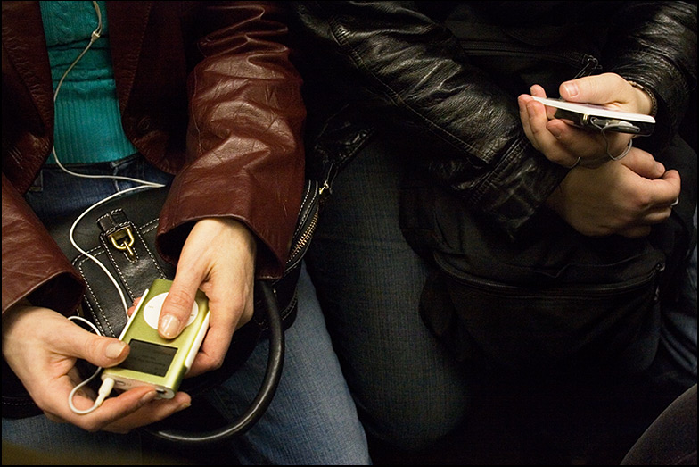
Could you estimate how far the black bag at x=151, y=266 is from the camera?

66.4 centimetres.

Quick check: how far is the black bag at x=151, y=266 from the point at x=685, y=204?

50.0 centimetres.

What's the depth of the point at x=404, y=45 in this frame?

73.8 centimetres.

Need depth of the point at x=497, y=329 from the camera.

77.9 centimetres.

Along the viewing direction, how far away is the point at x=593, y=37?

79.2 centimetres.

